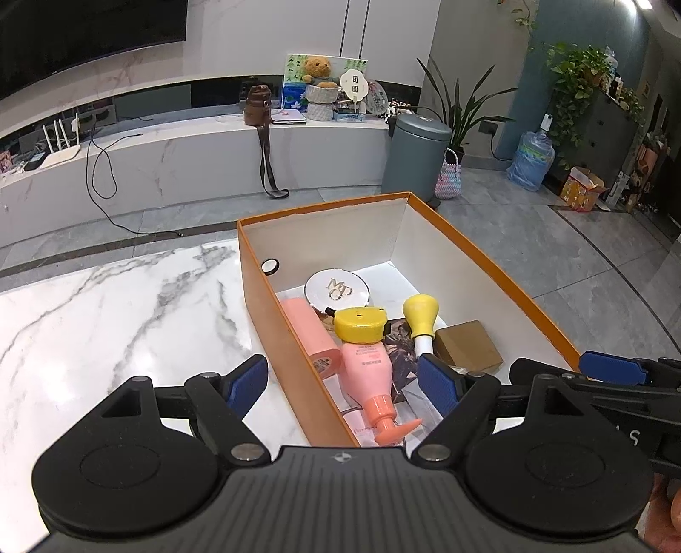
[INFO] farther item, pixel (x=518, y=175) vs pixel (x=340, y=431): Pixel (x=518, y=175).
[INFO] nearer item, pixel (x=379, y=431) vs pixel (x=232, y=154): Pixel (x=379, y=431).
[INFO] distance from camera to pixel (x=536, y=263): 1255 mm.
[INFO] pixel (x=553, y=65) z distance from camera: 1416 mm.
